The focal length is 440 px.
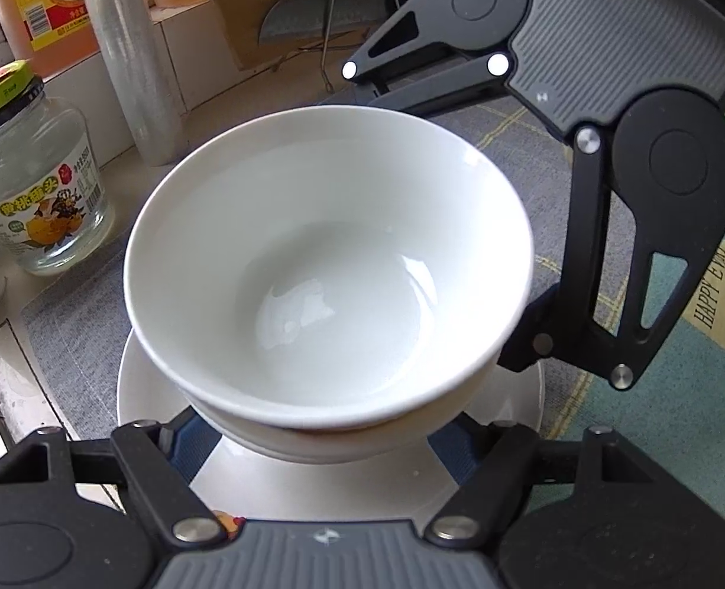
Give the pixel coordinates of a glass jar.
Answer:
(29, 182)

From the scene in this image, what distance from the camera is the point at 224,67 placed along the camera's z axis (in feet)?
1.360

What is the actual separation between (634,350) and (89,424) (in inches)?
9.92

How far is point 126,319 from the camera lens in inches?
9.65

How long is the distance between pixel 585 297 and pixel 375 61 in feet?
0.377

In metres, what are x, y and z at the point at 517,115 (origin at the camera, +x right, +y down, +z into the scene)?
(0.149, -0.168, 0.376)

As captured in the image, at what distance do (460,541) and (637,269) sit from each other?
89mm

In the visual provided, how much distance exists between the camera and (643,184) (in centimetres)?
9.9

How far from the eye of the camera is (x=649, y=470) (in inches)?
2.82

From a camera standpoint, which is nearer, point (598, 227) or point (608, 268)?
point (598, 227)

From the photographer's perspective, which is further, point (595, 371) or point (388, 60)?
point (388, 60)

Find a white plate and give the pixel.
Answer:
(307, 489)

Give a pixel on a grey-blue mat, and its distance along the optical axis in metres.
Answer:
(647, 430), 0.191 metres

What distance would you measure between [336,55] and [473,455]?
1.596 ft

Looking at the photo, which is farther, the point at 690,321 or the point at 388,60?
the point at 690,321

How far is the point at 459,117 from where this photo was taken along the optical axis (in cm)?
37.2

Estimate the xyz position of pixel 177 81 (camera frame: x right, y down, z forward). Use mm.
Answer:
(-183, -217, 381)

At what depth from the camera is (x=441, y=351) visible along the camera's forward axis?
130 mm

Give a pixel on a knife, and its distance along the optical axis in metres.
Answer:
[320, 13], 0.368 metres

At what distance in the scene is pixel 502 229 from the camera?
115 millimetres

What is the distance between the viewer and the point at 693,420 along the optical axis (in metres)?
0.191
